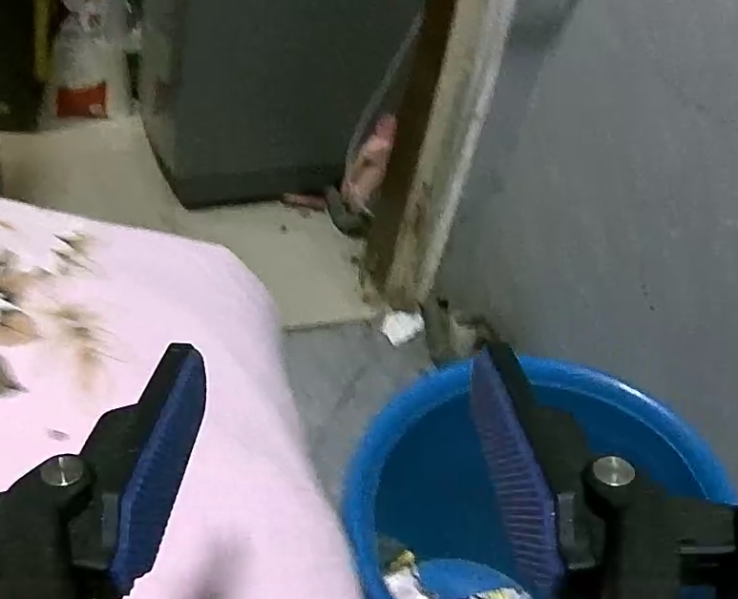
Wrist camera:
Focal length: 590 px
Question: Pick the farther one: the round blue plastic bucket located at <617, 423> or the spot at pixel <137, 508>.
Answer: the round blue plastic bucket located at <617, 423>

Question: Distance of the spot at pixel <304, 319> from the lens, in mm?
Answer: about 1035 millimetres

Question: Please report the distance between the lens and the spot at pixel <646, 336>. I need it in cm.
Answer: about 73.4 centimetres

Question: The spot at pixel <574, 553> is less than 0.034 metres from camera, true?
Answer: nope

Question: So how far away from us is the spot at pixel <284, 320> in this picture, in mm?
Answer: about 1020 millimetres

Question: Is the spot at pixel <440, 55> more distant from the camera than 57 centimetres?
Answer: yep

